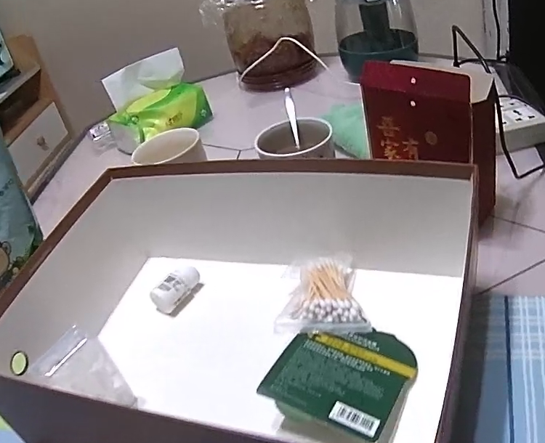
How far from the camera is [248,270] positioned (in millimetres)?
517

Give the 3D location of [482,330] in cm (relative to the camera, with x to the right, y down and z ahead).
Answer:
(16.6, 8.2, 40.1)

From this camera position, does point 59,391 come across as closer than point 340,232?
Yes

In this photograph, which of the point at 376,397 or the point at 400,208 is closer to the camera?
the point at 376,397

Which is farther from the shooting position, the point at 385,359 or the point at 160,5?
the point at 160,5

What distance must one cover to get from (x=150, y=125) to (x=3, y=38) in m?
0.86

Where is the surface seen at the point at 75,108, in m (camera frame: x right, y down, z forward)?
(-0.566, -0.345, 1.483)

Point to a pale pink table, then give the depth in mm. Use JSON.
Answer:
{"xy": [535, 244], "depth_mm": 472}

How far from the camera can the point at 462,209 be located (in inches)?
15.93

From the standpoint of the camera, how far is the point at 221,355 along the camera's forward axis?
440 mm

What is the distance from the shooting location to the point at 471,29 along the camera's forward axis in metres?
1.20

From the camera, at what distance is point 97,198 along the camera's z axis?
49.9 centimetres

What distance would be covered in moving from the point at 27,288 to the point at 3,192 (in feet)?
0.46

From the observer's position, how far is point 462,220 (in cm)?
41.0

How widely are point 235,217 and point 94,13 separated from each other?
105.5 cm

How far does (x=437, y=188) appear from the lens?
1.321 ft

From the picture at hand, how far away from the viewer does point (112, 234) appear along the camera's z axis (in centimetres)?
51.9

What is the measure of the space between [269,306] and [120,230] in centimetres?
17.5
